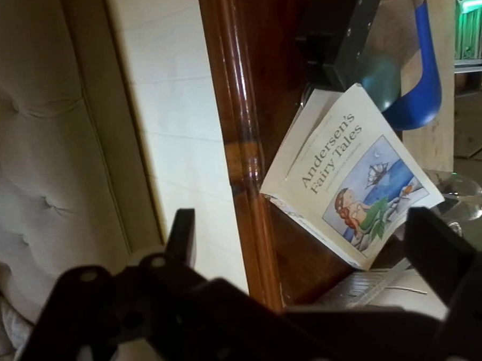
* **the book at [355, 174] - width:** 0.14 m
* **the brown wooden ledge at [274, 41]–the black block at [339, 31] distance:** 0.05 m
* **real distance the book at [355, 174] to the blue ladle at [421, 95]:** 0.12 m
